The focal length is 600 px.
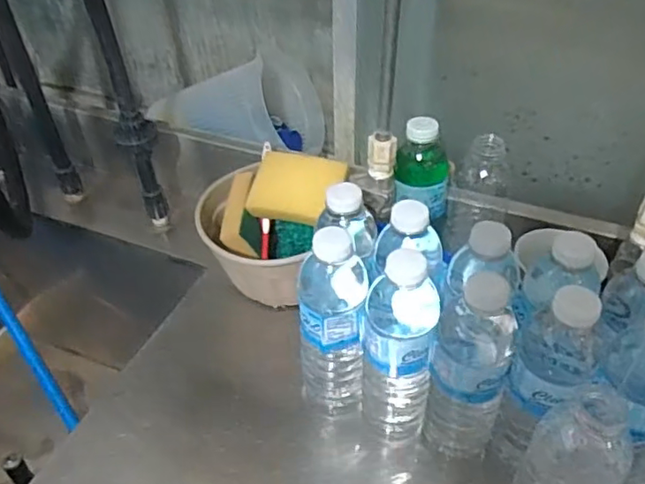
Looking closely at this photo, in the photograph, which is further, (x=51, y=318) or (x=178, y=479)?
(x=51, y=318)

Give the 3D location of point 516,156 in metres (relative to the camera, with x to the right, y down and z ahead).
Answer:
(0.231, -0.102, 0.713)

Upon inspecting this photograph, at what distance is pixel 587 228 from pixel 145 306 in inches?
24.46

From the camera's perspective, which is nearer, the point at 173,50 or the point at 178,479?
the point at 178,479

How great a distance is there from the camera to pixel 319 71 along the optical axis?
809 millimetres

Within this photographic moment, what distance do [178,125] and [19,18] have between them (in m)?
0.419

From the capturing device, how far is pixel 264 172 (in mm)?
689

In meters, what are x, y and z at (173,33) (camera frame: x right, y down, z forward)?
(-0.221, -0.310, 0.886)

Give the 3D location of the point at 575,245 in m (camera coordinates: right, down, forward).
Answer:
(0.202, 0.002, 0.477)

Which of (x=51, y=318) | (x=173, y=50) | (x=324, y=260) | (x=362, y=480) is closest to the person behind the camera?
(x=324, y=260)

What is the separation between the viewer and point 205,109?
31.23 inches

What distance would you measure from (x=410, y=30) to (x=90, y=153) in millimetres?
515

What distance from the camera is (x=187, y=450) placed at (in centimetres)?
57.5

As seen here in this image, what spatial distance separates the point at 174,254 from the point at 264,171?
0.693 ft

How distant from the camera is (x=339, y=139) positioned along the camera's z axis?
0.797 m

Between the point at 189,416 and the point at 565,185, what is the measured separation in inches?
19.57

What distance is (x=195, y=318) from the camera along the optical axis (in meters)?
0.667

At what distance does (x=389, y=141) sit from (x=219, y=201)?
23.1 cm

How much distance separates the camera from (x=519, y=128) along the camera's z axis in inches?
27.35

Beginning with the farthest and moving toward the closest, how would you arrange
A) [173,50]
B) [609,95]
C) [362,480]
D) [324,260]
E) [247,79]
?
[173,50] > [247,79] > [609,95] > [362,480] > [324,260]

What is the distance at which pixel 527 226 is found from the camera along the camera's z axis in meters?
0.646

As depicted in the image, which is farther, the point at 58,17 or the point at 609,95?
the point at 58,17

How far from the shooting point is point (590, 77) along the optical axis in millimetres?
689
